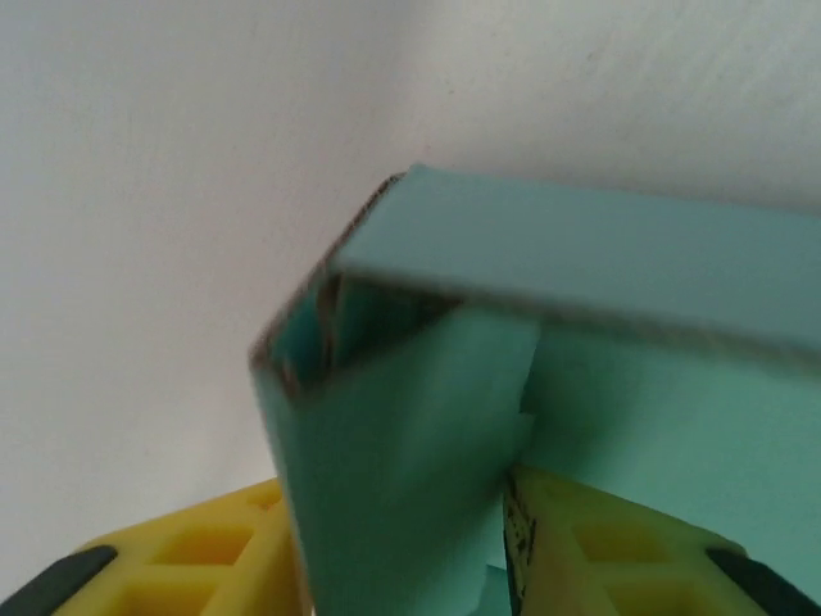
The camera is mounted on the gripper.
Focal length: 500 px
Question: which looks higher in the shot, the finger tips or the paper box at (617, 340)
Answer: The paper box at (617, 340)

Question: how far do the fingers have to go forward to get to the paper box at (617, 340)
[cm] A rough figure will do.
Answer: 1 centimeter

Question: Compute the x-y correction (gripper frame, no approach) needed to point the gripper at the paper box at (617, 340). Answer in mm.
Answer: Right 36 millimeters, then up 27 millimeters

